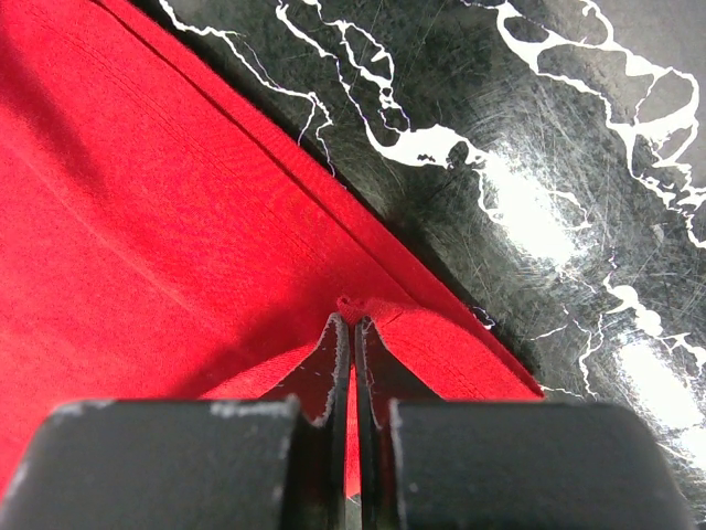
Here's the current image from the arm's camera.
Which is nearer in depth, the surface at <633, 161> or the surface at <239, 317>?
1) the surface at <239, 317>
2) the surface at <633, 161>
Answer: 2) the surface at <633, 161>
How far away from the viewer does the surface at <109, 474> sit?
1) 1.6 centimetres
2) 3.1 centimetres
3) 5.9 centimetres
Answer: 2) 3.1 centimetres
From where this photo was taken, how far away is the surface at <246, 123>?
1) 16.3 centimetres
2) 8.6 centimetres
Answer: 1) 16.3 centimetres
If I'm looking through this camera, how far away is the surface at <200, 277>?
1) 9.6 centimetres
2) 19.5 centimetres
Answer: 2) 19.5 centimetres
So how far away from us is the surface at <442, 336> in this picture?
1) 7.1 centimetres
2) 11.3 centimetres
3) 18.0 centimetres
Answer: 3) 18.0 centimetres
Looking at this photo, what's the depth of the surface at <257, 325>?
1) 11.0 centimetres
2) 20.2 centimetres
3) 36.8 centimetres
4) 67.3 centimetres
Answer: 2) 20.2 centimetres
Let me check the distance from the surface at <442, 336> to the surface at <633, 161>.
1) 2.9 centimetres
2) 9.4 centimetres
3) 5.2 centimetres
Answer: 2) 9.4 centimetres
